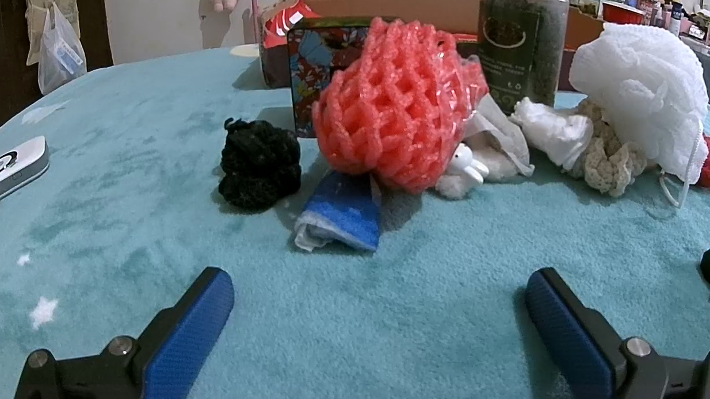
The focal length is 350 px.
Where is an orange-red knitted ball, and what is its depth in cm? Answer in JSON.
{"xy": [389, 116], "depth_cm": 11.2}
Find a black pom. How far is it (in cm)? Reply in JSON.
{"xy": [262, 165], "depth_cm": 13.9}
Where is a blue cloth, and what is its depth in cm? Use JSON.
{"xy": [393, 384], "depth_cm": 8.1}
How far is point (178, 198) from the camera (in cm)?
15.0
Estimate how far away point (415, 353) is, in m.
0.090
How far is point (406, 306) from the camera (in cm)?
10.5
